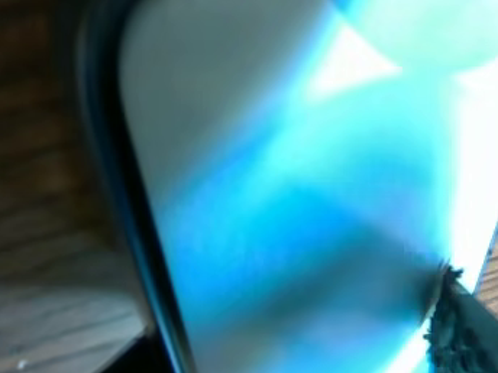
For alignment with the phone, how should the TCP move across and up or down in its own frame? right by 1 millimetre, up by 58 millimetres
